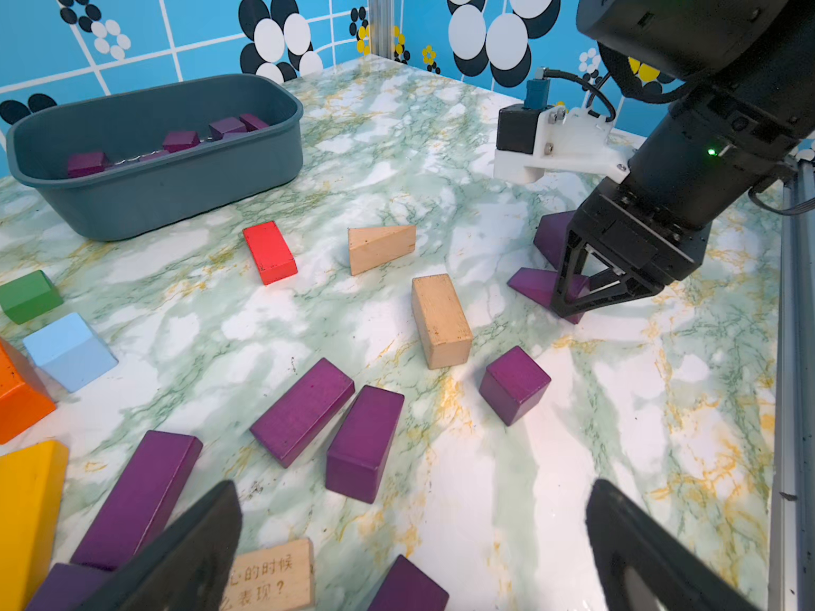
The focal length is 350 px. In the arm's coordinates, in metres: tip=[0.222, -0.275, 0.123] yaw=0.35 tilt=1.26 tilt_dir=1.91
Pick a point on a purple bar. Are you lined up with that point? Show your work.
Purple bar: at (408, 603)
Spot straight below the gripper: (400, 577)
Offset right in the picture ~ 0.003 m
Offset up in the picture ~ -0.009 m
Picture right, in the arm's axes = (cos(yaw), sin(yaw)) = (cos(0.35), sin(0.35)) = (0.939, 0.343)
Picture up, in the arm's axes = (-sin(yaw), cos(yaw)) = (-0.343, 0.939)
Move = offset right * picture right + offset up * picture up = 0.003 * (0.939, 0.343) + (-0.009) * (-0.343, 0.939) = (0.006, -0.007) m
Target = tip + move = (0.222, -0.275) + (0.006, -0.007) = (0.228, -0.282) m
Length of the move = sqrt(0.006**2 + (-0.007)**2) = 0.009 m
Lined up (within 0.02 m)? 0.009 < 0.02, so yes
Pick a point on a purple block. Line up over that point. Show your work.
Purple block: at (299, 414)
Spot straight below the gripper: (400, 577)
Offset right in the picture ~ -0.062 m
Offset up in the picture ~ 0.074 m
Picture right, in the arm's axes = (cos(yaw), sin(yaw)) = (cos(0.35), sin(0.35)) = (0.939, 0.343)
Picture up, in the arm's axes = (-sin(yaw), cos(yaw)) = (-0.343, 0.939)
Move = offset right * picture right + offset up * picture up = -0.062 * (0.939, 0.343) + 0.074 * (-0.343, 0.939) = (-0.084, 0.048) m
Target = tip + move = (0.222, -0.275) + (-0.084, 0.048) = (0.138, -0.227) m
Length of the move = sqrt((-0.084)**2 + 0.048**2) = 0.097 m
Lined up already (within 0.02 m)? 0.097 >= 0.02, so no
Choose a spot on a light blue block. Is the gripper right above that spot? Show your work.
Light blue block: at (67, 348)
Spot straight below the gripper: (400, 577)
Offset right in the picture ~ -0.207 m
Offset up in the picture ~ 0.103 m
Picture right, in the arm's axes = (cos(yaw), sin(yaw)) = (cos(0.35), sin(0.35)) = (0.939, 0.343)
Picture up, in the arm's axes = (-sin(yaw), cos(yaw)) = (-0.343, 0.939)
Move = offset right * picture right + offset up * picture up = -0.207 * (0.939, 0.343) + 0.103 * (-0.343, 0.939) = (-0.230, 0.026) m
Target = tip + move = (0.222, -0.275) + (-0.230, 0.026) = (-0.008, -0.249) m
Length of the move = sqrt((-0.230)**2 + 0.026**2) = 0.231 m
Lined up (within 0.02 m)? 0.231 >= 0.02, so no
